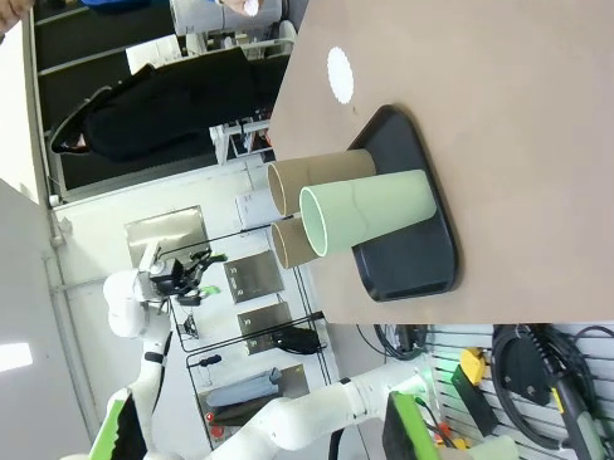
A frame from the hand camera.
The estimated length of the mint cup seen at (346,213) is 7 inches.
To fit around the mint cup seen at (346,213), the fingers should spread 3 inches.
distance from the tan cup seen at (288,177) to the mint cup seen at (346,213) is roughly 7 inches
